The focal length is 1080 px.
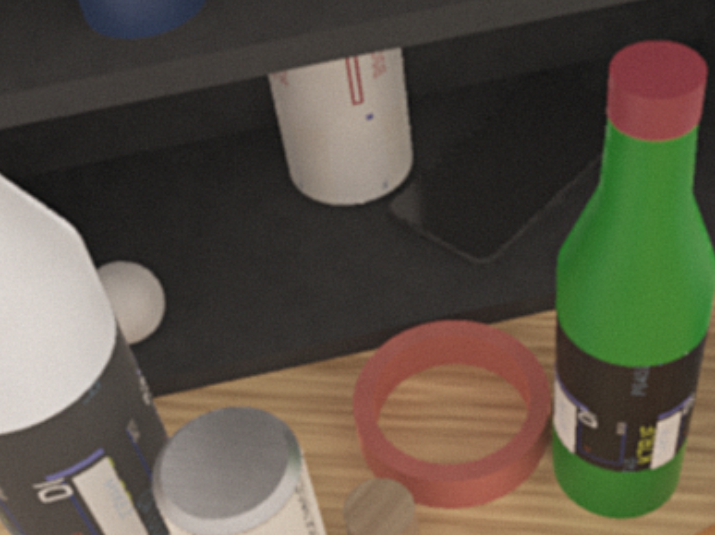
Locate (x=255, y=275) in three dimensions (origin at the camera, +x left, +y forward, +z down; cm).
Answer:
(5.6, 60.1, 0.5)

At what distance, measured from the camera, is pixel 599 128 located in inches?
25.12

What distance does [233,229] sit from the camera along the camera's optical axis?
0.628m

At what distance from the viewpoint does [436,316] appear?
0.566m

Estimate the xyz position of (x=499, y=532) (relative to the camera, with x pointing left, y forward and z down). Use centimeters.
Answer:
(-6.5, 49.3, 12.2)

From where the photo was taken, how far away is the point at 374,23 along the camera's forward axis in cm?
42.9

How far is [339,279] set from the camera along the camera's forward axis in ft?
1.941

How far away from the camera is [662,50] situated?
13.71 inches

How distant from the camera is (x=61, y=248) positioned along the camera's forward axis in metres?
0.368

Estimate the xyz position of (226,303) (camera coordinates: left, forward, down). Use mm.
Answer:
(71, 590, 20)

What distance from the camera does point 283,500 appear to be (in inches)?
14.47

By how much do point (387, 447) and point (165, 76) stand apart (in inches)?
7.74

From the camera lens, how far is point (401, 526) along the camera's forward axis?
0.463 m
